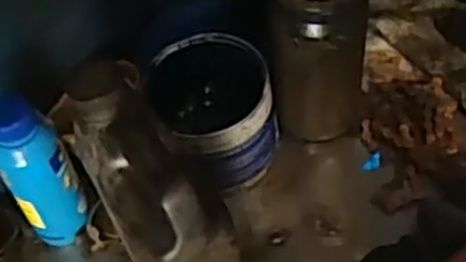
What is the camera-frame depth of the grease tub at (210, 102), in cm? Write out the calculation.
Edge pixels: (222, 32), (222, 191)
Physical size across the view ~ 13.2 cm
Apparent size = 191 - 32 = 159 px
Focal length ~ 750 px
Distance = focal length * physical size / apparent size = 750 * 13.2 / 159 = 62.3 cm
